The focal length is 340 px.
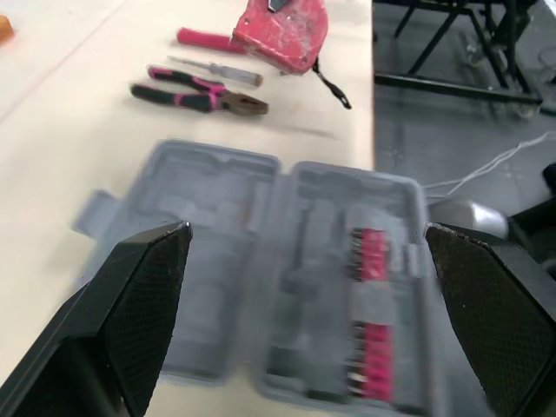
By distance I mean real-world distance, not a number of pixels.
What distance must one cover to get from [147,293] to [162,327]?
1.2 cm

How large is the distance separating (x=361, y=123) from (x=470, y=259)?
32.2cm

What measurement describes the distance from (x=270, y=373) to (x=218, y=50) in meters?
0.40

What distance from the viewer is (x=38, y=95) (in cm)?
38.6

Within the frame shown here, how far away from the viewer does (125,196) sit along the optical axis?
0.29 metres

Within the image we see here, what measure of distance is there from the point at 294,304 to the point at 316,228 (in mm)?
65

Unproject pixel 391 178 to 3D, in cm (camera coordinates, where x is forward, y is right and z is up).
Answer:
(30.4, 10.2, 2.5)

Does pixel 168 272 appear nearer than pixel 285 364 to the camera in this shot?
Yes

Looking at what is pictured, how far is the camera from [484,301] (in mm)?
74

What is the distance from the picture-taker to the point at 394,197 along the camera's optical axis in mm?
305

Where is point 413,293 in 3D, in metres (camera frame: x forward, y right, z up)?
(0.251, 0.101, -0.065)

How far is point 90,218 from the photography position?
252 millimetres

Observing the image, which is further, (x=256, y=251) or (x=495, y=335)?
(x=256, y=251)

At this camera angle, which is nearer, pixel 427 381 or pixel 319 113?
pixel 427 381

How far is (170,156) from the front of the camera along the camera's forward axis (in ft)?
1.04

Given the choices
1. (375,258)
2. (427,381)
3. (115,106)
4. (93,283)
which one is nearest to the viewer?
(93,283)

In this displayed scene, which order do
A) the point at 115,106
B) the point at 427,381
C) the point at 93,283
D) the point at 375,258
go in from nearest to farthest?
the point at 93,283 → the point at 427,381 → the point at 375,258 → the point at 115,106

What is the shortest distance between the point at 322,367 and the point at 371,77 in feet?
1.18

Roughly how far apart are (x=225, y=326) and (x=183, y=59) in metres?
0.35

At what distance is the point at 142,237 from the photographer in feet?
0.26

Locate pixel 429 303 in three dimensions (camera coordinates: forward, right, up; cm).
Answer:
(24.1, 10.9, -7.0)

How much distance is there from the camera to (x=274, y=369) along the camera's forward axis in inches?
8.27

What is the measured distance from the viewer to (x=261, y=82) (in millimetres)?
417
